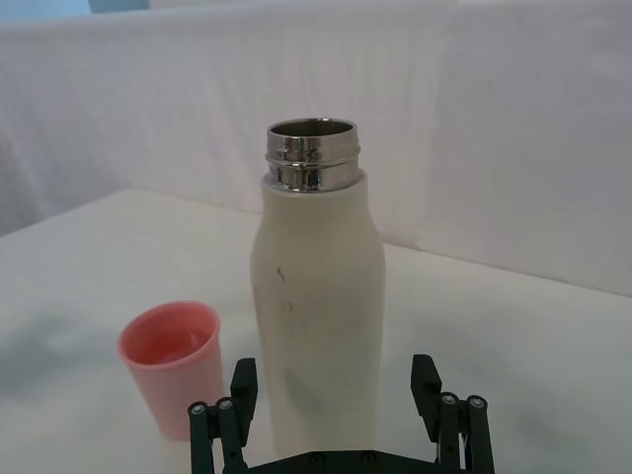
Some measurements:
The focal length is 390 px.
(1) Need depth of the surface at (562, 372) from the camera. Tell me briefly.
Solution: Close to 32.9 cm.
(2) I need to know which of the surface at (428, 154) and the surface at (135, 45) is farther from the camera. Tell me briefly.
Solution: The surface at (135, 45) is further away.
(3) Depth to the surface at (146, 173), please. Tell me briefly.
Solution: 73.4 cm, roughly.
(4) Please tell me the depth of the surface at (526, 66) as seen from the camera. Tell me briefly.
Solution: It's roughly 36.8 cm from the lens.
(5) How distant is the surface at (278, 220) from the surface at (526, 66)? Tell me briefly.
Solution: Straight line: 33.8 cm.
